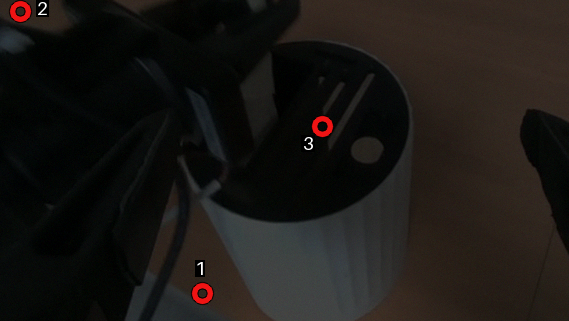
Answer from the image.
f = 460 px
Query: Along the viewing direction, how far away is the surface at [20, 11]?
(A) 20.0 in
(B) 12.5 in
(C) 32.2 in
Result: (C)
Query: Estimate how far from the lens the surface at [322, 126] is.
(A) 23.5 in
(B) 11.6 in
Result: (B)
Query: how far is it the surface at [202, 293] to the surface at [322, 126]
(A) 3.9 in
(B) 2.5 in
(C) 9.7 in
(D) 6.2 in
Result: (C)
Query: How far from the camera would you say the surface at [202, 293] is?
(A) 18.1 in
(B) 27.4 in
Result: (A)
